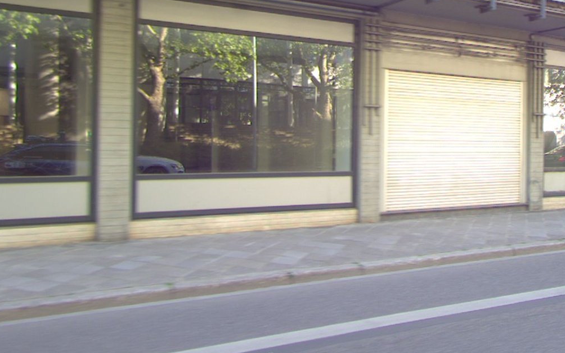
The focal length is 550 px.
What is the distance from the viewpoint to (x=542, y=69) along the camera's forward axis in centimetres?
1139

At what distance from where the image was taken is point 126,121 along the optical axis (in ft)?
26.4

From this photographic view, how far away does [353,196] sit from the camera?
9426mm

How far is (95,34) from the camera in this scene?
780 centimetres

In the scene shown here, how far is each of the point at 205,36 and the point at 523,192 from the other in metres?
6.91

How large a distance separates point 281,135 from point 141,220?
5.53m

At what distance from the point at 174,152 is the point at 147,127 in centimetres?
135

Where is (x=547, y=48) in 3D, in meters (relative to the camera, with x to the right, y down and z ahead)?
(5.63, -2.61, 11.01)

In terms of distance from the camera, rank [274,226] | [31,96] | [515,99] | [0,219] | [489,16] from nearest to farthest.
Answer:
1. [0,219]
2. [274,226]
3. [489,16]
4. [515,99]
5. [31,96]

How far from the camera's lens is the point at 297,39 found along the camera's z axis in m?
9.02

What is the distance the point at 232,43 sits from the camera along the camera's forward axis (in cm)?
985

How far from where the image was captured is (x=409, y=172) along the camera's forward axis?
9921 millimetres

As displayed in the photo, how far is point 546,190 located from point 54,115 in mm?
16647

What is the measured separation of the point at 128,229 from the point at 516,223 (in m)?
6.16

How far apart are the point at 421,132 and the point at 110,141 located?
5.22 m

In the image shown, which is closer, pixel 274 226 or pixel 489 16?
pixel 274 226

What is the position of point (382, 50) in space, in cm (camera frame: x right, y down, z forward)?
(175, -211, 949)

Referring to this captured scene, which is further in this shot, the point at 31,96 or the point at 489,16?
the point at 31,96

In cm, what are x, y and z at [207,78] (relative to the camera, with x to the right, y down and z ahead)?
(-241, -310, 1860)

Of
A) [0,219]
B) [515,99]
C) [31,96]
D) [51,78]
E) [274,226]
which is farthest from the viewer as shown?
[31,96]

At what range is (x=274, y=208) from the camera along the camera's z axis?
903 centimetres

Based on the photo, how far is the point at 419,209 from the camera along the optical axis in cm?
996

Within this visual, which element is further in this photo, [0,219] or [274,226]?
[274,226]
